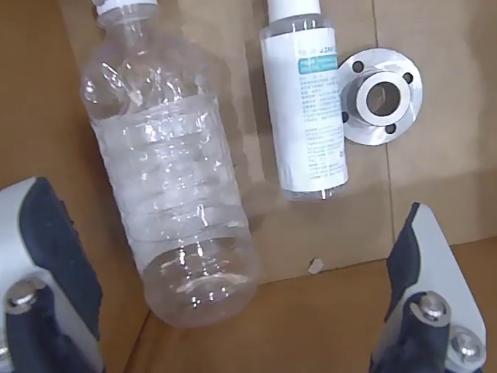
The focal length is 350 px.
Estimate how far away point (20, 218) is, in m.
0.089
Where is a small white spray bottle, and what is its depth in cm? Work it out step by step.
Pixel: (298, 39)
Opposite edges: (263, 65), (336, 57)
Span in pixels = √((336 − 263)² + (65 − 57)²) = 73 px
Real span ≈ 3.8 cm
Depth = focal length × real span / span in pixels = 350 × 3.8 / 73 = 18.2 cm
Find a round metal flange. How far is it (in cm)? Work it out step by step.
Pixel: (380, 85)
Opposite edges: (375, 48), (387, 142)
Span in pixels = √((387 − 375)² + (142 − 48)²) = 95 px
Real span ≈ 5.5 cm
Depth = focal length × real span / span in pixels = 350 × 5.5 / 95 = 20.3 cm
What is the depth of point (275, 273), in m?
0.244
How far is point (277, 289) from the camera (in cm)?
23.6
